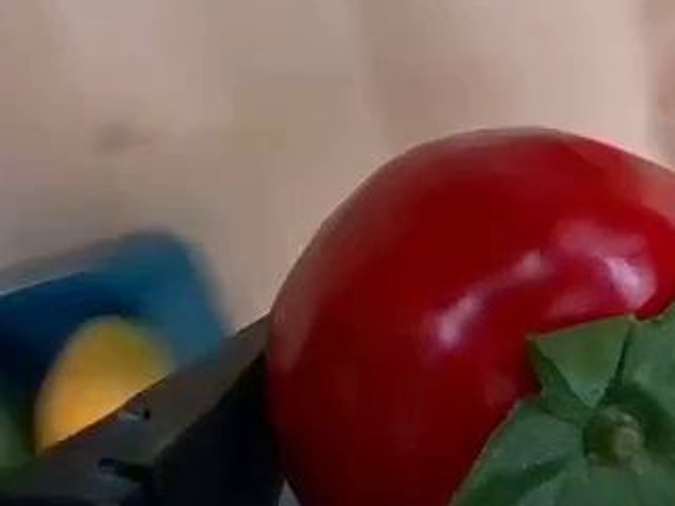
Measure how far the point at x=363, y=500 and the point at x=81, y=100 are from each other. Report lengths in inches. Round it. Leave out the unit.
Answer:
8
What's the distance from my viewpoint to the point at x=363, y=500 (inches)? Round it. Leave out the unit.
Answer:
3
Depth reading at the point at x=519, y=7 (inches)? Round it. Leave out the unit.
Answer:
9
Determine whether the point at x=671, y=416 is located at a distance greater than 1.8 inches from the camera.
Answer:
Yes
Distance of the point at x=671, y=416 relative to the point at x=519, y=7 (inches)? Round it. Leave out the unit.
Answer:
8
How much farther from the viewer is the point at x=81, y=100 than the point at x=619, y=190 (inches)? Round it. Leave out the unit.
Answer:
7
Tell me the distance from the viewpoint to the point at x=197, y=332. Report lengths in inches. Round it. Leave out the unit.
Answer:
10
